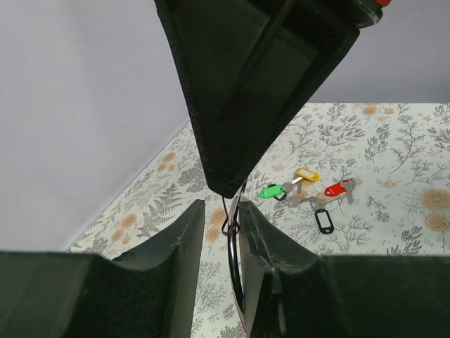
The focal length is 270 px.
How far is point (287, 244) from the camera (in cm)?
8.6
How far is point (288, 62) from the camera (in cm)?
9.6
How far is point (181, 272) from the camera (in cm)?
7.7
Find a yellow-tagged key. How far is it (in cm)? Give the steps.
Location: (304, 172)
Edges: (297, 170), (318, 179)
Apparent span = sqrt((318 - 297)^2 + (179 - 170)^2) = 23 px
Real span: about 4.4 cm
Distance = focal length * real span / apparent span = 270 * 4.4 / 23 = 51.7 cm
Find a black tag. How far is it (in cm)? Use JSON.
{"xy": [322, 216], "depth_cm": 44.5}
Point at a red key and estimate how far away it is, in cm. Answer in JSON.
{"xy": [333, 190], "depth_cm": 47.4}
